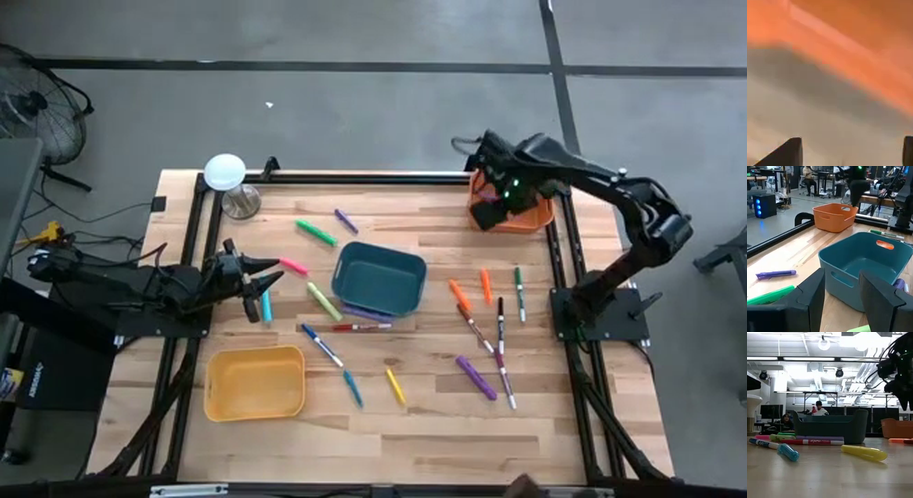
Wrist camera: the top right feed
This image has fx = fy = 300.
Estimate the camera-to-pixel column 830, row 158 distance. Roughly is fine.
23 cm

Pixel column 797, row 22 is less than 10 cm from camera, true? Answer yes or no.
no

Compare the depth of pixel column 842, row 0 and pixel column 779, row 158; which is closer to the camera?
pixel column 779, row 158

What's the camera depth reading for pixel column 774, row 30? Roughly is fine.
15 cm

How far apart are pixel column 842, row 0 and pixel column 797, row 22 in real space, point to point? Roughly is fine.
3 cm

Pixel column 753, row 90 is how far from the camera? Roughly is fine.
21 cm

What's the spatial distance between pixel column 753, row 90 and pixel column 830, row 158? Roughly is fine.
8 cm

